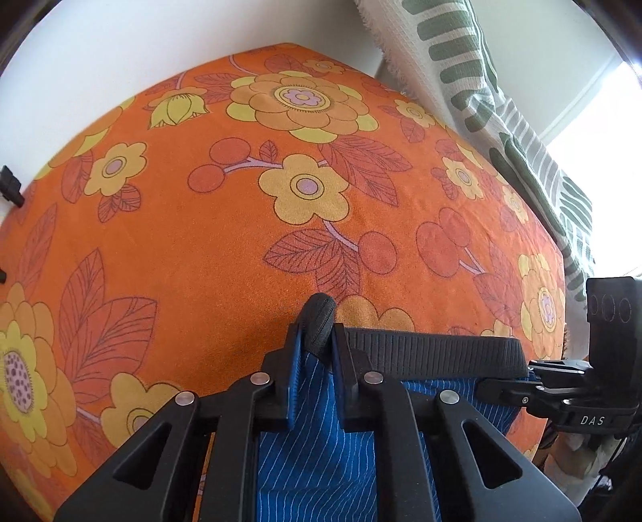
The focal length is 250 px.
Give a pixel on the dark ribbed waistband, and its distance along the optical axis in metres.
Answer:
(433, 353), 0.131 metres

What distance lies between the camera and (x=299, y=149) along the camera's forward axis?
198 millimetres

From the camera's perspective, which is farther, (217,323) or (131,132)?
(131,132)

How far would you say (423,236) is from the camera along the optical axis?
0.635 feet

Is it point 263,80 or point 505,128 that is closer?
point 263,80

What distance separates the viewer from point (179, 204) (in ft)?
0.502

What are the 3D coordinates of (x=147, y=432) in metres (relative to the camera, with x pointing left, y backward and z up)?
(0.050, -0.047, -0.048)

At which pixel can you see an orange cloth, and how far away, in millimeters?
(200, 240), 148 millimeters

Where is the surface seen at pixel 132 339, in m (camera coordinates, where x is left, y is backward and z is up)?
(0.112, -0.114, -0.044)

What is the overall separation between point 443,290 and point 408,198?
0.088 m

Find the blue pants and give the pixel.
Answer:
[321,461]

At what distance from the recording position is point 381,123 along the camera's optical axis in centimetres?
24.9

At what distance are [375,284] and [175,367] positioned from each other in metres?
0.138

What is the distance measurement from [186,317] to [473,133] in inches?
18.06

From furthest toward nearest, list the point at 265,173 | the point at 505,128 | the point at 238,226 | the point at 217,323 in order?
the point at 505,128, the point at 265,173, the point at 238,226, the point at 217,323

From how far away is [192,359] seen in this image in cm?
12.1

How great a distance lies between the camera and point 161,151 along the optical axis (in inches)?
6.55

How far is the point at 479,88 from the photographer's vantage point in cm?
25.1

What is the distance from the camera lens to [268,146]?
19.2cm

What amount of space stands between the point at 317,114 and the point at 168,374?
26.5 cm
